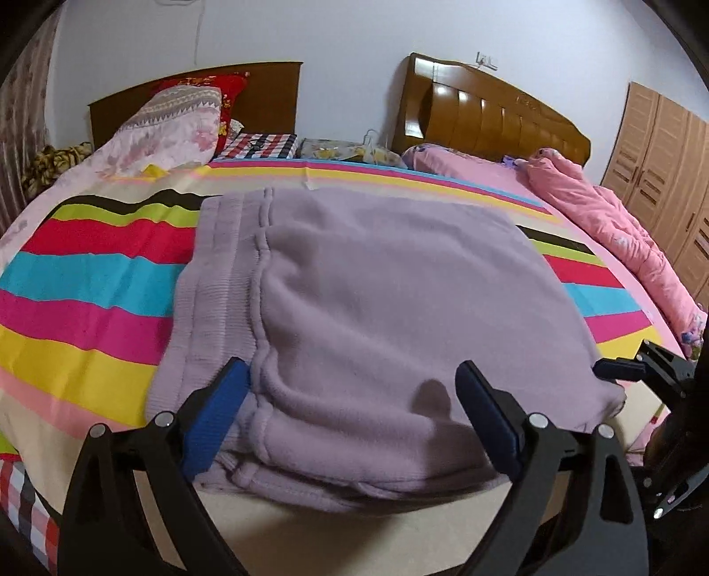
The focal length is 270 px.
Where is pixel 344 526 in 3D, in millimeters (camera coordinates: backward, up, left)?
(-97, -115, 4)

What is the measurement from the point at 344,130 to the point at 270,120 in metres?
0.451

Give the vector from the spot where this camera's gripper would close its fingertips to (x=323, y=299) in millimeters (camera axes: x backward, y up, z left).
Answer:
(-5, 31, 14)

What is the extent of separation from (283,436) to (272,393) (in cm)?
1.9

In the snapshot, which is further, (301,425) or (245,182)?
(245,182)

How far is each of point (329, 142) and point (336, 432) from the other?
5.139 ft

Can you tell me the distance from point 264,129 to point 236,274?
158.8 centimetres

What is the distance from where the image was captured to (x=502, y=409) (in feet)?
0.244

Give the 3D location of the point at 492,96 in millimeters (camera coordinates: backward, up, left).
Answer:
(-1234, 1233, -887)

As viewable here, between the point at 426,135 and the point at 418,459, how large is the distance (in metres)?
1.650

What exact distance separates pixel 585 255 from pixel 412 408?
0.584m

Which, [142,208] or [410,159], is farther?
[410,159]

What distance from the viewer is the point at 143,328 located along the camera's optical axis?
0.154 metres

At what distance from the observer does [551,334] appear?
153mm

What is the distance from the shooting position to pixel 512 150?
1.441 m

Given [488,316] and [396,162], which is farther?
[396,162]

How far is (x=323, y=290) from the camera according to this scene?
139 millimetres

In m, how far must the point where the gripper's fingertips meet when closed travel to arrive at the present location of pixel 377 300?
0.034

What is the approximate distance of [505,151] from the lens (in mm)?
1446

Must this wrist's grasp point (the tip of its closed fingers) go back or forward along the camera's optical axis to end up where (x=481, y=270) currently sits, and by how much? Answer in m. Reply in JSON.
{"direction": "forward", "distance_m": 0.050}

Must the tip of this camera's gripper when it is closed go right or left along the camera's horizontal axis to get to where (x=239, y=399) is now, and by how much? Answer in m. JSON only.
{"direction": "left", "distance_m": 0.044}

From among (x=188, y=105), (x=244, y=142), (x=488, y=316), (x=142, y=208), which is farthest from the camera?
(x=244, y=142)

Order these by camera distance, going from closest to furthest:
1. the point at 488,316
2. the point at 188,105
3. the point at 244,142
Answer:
1. the point at 488,316
2. the point at 188,105
3. the point at 244,142

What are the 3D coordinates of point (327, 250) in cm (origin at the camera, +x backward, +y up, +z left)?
(-15.4, 2.3, 1.5)

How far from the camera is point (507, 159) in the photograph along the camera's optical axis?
4.749ft

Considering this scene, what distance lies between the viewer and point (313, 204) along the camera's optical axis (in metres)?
0.189

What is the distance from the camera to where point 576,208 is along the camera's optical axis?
2.922 ft
